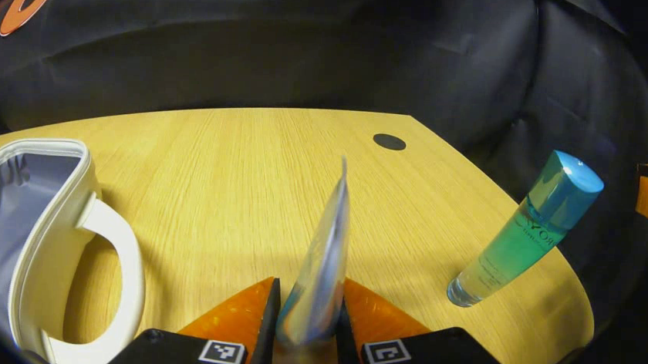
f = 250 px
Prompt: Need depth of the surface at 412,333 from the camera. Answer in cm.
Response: 7.8 centimeters

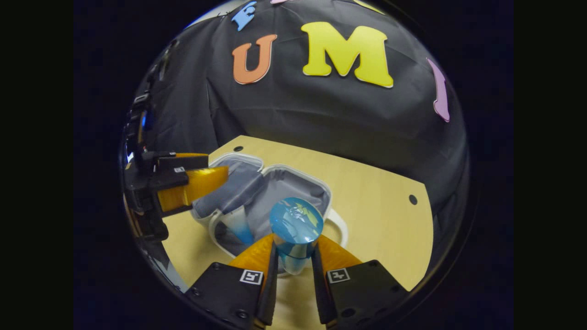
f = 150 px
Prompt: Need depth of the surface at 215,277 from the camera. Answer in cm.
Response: 6.0 centimeters

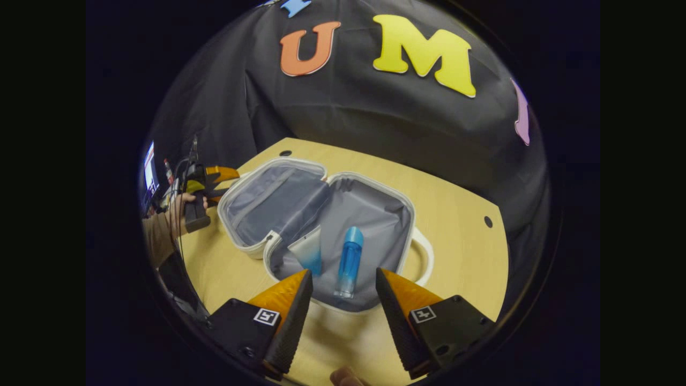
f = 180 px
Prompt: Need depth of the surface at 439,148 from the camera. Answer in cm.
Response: 55.9 centimeters

